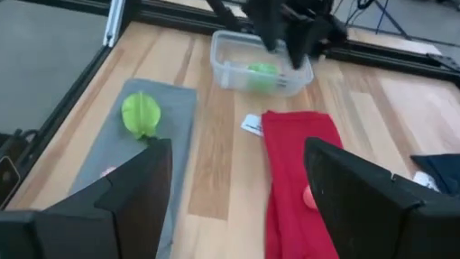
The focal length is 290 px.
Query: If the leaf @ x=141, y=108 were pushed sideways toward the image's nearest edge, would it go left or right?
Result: left
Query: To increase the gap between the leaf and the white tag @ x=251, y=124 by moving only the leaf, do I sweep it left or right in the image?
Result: left
